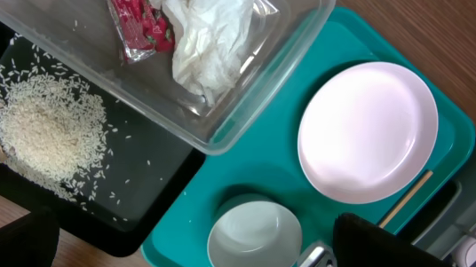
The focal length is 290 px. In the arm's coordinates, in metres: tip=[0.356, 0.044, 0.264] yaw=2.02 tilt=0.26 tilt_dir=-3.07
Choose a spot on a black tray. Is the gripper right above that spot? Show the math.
Black tray: at (118, 239)
Spot straight below the gripper: (175, 103)
Gap right in the image ≈ -0.077 m
Gap up in the image ≈ -0.185 m
Image right, in the arm's axes = (cos(yaw), sin(yaw)) = (cos(2.02), sin(2.02)) = (-0.434, 0.901)
Image up, in the arm's axes = (-sin(yaw), cos(yaw)) = (-0.901, -0.434)
Move = gap right × image right + gap up × image up = -0.077 × (-0.434, 0.901) + (-0.185) × (-0.901, -0.434) = (0.200, 0.011) m
Target = tip + move = (0.356, 0.044) + (0.200, 0.011) = (0.556, 0.055) m
Length of the move = √(0.200² + 0.011²) = 0.200 m
Lined up (within 0.02 m)? 0.200 ≥ 0.02, so no
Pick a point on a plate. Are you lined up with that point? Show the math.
Plate: at (368, 126)
Spot straight below the gripper: (175, 103)
Gap right in the image ≈ 0.258 m
Gap up in the image ≈ -0.032 m
Image right, in the arm's axes = (cos(yaw), sin(yaw)) = (cos(2.02), sin(2.02)) = (-0.434, 0.901)
Image up, in the arm's axes = (-sin(yaw), cos(yaw)) = (-0.901, -0.434)
Move = gap right × image right + gap up × image up = 0.258 × (-0.434, 0.901) + (-0.032) × (-0.901, -0.434) = (-0.083, 0.246) m
Target = tip + move = (0.356, 0.044) + (-0.083, 0.246) = (0.273, 0.290) m
Length of the move = √((-0.083)² + 0.246²) = 0.260 m
Lined up (within 0.02 m)? 0.260 ≥ 0.02, so no
